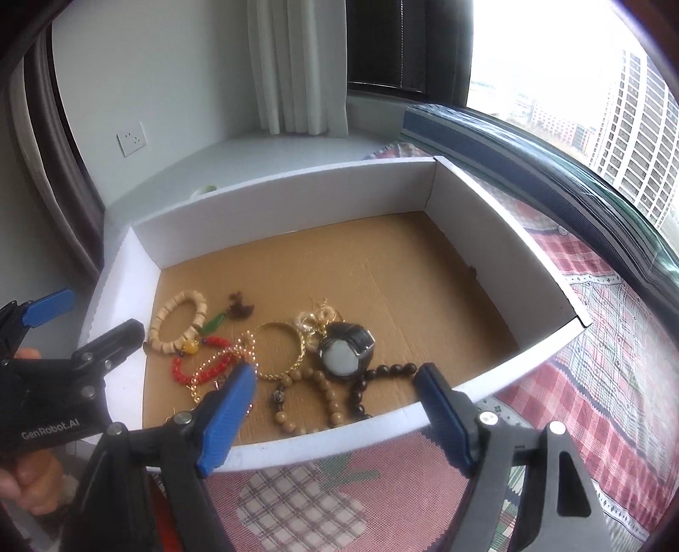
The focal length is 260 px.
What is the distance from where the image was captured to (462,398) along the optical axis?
0.084 m

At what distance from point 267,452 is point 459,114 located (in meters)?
0.718

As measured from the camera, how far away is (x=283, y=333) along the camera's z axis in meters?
0.276

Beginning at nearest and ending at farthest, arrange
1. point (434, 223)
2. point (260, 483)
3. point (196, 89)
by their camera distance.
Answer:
point (260, 483), point (434, 223), point (196, 89)

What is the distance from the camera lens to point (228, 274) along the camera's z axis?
1.093 feet

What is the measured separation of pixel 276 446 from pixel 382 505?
132 millimetres

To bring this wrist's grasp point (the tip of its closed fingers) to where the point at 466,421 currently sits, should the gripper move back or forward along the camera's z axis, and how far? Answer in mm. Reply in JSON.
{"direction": "back", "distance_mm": 57}

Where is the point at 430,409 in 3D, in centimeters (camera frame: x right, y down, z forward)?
(3.9, 4.7, 9.3)

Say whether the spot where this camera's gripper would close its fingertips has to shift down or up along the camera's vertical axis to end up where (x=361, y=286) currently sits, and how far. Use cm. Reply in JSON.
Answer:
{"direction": "up", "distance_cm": 4.5}

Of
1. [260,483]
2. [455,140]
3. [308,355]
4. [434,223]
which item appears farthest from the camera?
[455,140]

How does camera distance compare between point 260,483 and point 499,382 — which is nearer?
point 499,382

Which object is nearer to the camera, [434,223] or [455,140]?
[434,223]

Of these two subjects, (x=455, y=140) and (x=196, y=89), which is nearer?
(x=455, y=140)

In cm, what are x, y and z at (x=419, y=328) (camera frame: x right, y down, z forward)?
(9.3, 3.9, 27.4)

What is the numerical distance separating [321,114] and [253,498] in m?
0.830

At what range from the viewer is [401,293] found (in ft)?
0.997

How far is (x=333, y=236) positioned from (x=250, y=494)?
1.094 ft

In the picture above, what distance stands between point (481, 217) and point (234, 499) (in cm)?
40.6

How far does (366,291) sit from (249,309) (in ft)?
0.458

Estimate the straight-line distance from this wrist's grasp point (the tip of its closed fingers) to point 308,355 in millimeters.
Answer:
135

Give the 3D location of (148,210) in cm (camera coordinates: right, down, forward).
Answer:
(-45.8, -20.4, 50.0)

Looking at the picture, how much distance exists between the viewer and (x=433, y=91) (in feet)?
1.734

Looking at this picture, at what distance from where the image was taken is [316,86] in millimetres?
548

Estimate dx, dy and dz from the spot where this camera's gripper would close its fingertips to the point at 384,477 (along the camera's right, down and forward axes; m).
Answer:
(0.042, 0.125, 0.055)

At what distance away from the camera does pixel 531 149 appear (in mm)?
375

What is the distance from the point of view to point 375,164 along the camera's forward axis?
0.319 m

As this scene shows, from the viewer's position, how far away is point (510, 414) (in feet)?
0.667
